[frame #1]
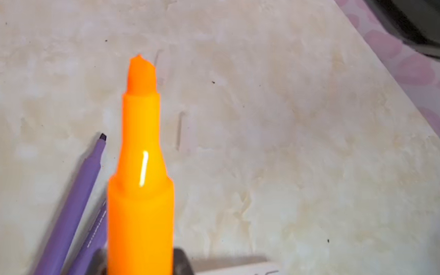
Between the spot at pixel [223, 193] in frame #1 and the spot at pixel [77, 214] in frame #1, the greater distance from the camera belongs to the spot at pixel [223, 193] in frame #1.
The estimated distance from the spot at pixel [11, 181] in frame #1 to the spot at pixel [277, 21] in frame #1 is 42cm.
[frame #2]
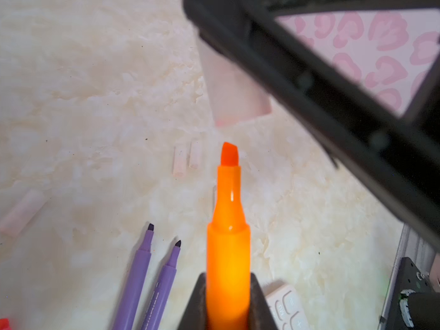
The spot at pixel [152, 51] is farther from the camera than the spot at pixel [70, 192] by 13cm.
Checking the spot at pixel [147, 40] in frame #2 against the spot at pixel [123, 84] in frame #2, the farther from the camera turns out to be the spot at pixel [147, 40] in frame #2.
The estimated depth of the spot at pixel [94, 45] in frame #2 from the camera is 29cm.
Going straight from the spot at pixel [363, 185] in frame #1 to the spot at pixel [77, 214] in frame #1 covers 36cm.
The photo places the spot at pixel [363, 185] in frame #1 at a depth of 48cm.
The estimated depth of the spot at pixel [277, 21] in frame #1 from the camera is 53cm.
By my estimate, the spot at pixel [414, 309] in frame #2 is 32cm from the camera.
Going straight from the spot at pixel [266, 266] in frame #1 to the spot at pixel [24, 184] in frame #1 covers 21cm.
